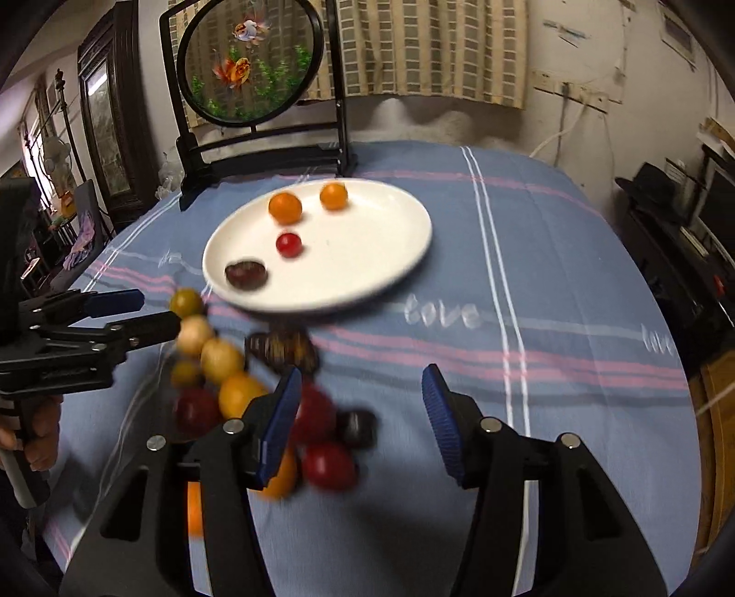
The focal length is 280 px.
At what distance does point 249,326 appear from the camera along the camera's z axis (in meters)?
0.245

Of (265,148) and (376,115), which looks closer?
(376,115)

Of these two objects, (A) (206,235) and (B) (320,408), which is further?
(A) (206,235)

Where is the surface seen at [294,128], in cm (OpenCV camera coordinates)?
(-12.2, -30.2, 42.2)

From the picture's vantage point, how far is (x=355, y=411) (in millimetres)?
164

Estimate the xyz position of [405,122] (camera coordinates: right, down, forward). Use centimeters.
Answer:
(16.0, -67.9, 92.4)

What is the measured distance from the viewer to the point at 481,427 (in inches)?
2.90

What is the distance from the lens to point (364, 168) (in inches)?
18.54

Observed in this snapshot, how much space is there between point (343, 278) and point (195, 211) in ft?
1.220

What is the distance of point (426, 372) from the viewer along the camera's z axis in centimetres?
11.6

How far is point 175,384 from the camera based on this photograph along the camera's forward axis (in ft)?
0.620

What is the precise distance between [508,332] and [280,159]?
476 mm

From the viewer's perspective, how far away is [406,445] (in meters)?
0.164

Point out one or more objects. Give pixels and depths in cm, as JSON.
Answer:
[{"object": "round goldfish screen", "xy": [251, 69], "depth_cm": 33.9}, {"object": "blue striped tablecloth", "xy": [551, 276], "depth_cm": 24.7}, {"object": "white plate", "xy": [368, 248], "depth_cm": 30.5}, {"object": "red fruit", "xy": [329, 463], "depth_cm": 13.9}]

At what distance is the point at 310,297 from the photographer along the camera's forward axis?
259mm

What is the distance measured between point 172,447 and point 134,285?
371 mm

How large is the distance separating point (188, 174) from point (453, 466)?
25.60 inches
